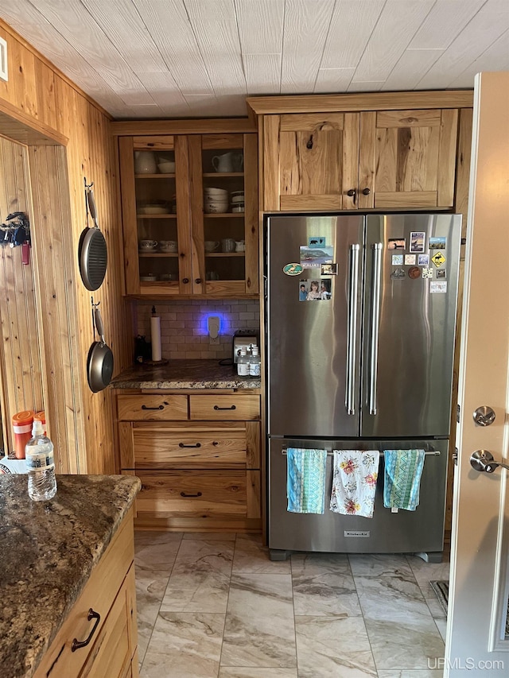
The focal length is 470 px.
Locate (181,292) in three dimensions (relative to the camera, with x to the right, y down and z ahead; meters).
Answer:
(-0.44, -0.28, 2.82)

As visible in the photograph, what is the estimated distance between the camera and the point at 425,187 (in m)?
2.41

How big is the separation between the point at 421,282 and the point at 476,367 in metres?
0.90

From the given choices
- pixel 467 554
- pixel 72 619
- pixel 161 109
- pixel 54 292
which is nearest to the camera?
pixel 72 619

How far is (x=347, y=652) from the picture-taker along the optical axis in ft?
6.32

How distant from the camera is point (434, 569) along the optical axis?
8.09 ft

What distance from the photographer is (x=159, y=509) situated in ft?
9.07

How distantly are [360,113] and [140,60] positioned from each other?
1.09 metres

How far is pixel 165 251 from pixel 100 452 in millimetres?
1213

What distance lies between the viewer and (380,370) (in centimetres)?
235

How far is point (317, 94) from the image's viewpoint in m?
2.35

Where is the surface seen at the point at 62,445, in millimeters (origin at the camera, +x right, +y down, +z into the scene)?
(-921, 511, 2256)

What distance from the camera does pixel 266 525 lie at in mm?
2594

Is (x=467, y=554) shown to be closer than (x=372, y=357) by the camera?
Yes

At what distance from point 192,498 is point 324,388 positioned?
1052 millimetres

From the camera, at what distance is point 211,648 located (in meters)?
1.95

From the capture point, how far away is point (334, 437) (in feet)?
8.01

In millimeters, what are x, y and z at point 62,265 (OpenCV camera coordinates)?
(-880, -339, 2156)

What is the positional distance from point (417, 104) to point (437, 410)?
1.54 m

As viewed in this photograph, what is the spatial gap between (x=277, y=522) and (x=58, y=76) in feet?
7.82

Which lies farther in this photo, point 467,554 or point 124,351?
point 124,351

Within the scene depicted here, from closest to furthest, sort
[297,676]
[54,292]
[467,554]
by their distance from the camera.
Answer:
[467,554] < [297,676] < [54,292]

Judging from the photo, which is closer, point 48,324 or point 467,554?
point 467,554
